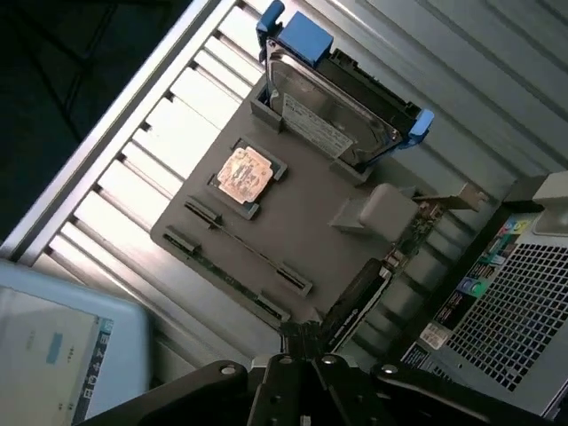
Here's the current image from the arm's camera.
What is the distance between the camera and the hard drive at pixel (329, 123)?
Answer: Approximately 24.9 centimeters.
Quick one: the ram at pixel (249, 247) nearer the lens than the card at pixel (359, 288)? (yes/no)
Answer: no
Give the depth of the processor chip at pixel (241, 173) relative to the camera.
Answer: 33.3 centimeters or so.
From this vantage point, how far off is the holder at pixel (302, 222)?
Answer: Roughly 34.7 centimeters from the viewpoint.
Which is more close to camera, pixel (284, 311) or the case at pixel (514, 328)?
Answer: Going with the case at pixel (514, 328).
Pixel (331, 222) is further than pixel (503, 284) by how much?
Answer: 6.0 centimeters more distance.
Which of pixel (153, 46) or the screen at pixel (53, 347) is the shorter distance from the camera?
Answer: It looks like the screen at pixel (53, 347) is nearer.
